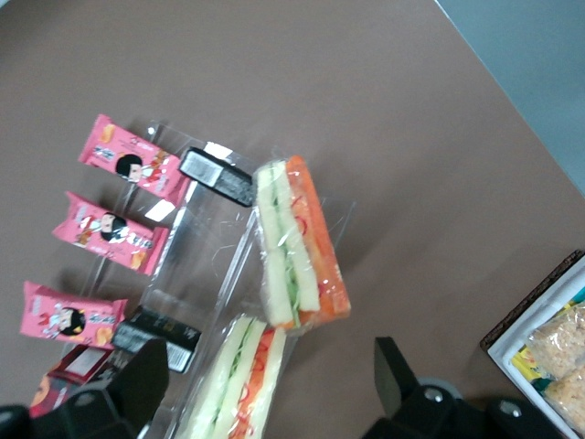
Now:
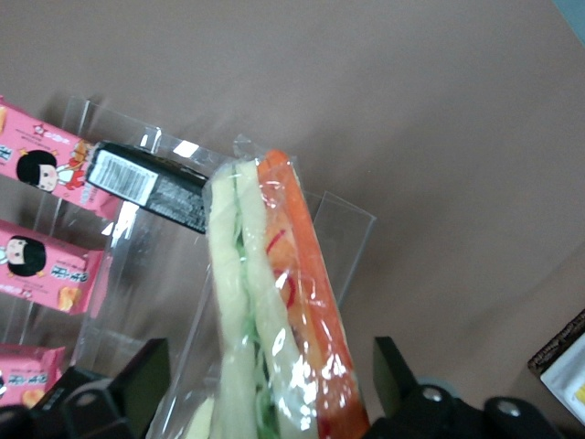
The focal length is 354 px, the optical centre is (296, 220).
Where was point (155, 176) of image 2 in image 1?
[221, 168]
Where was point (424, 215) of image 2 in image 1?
[398, 219]
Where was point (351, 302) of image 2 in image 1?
hidden
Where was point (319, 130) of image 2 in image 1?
[322, 153]
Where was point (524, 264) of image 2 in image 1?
[475, 261]
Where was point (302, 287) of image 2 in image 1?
[310, 225]
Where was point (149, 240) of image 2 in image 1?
[192, 227]
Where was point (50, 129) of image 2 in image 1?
[141, 140]
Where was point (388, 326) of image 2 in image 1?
[370, 305]
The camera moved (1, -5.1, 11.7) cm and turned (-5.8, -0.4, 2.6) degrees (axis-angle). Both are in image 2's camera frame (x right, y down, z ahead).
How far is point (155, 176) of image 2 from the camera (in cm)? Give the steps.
In image 1: (221, 168)
Lens distortion: small
Without the rotation = (221, 168) rotated by (5.8, 0.4, -2.6) degrees = (219, 134)
Shift in x = 219 - 155 = 64 px
Pixels from centre = 219 - 296 = -77 px
Depth = (focal length * move right - pixels from centre * move ahead) / shift = (354 * 1 - (-77) * 11.7) / 64 = (354 - (-900.9)) / 64 = 1254.9 / 64 = 19.6 cm
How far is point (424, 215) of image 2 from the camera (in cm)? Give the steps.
In image 1: (398, 219)
Lens distortion: small
Without the rotation = (398, 219) rotated by (5.8, 0.4, -2.6) degrees = (400, 178)
Shift in y = 178 - 215 = -37 px
Pixels from centre = 178 - 220 = -42 px
Depth = (focal length * move down - pixels from centre * move ahead) / shift = (354 * (-5.1) - (-42) * 11.7) / (-37) = (-1805.4 - (-491.4)) / (-37) = -1314 / (-37) = 35.5 cm
